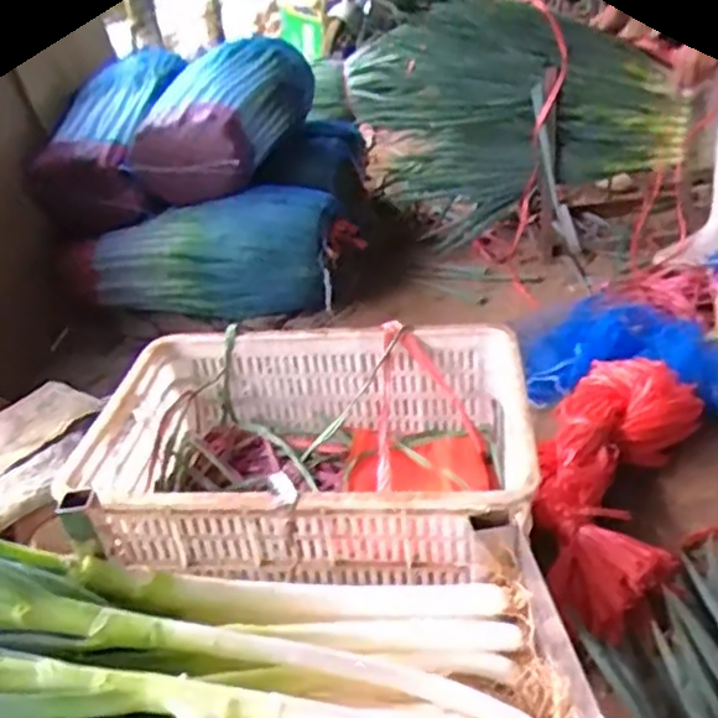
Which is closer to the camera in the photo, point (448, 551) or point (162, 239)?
point (448, 551)

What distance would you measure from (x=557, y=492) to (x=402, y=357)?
29.3 cm

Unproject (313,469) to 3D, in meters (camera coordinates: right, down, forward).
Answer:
(-0.063, 0.155, 1.023)

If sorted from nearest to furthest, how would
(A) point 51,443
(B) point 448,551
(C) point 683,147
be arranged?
(B) point 448,551
(A) point 51,443
(C) point 683,147

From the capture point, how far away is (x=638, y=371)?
48.53 inches

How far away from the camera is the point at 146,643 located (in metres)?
0.55

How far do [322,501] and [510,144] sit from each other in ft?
3.90

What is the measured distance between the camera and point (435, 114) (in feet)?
5.31

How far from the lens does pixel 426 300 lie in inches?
62.39

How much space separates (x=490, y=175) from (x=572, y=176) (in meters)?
0.19

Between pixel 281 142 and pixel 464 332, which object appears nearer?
pixel 464 332

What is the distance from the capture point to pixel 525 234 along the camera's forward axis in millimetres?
1795

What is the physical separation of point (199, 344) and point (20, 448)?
38.1 centimetres

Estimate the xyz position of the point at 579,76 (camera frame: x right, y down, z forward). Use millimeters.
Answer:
(475, -608, 1568)

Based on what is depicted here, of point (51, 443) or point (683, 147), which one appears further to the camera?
point (683, 147)

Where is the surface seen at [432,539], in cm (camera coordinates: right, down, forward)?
(7.7, 18.8, 76.4)

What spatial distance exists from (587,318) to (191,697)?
40.94 inches

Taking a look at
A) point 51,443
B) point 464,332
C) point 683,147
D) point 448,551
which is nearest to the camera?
point 448,551

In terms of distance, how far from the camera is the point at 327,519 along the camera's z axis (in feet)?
2.53

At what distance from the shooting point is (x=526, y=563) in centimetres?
61.9

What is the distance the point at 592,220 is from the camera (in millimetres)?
1919

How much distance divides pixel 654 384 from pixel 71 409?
950 millimetres

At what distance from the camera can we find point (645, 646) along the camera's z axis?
84.4 cm
